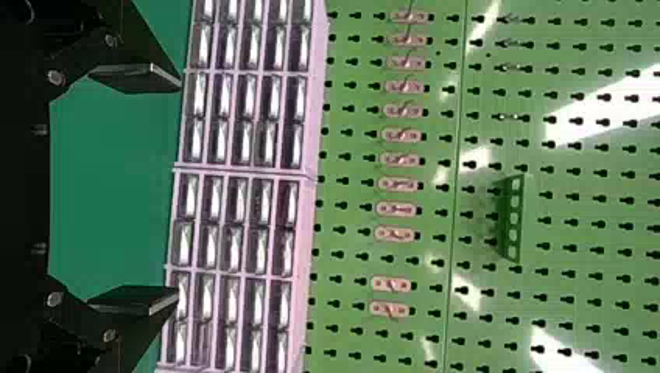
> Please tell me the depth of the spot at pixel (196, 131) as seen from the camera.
~554 mm
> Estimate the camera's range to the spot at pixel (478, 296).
~653 mm
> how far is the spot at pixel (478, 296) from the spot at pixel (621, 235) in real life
~294 mm
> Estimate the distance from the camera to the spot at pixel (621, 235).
~634 mm
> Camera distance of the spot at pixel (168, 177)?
~551 mm
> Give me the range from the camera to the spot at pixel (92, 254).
~403 mm
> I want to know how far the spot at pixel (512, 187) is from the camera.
~622 mm
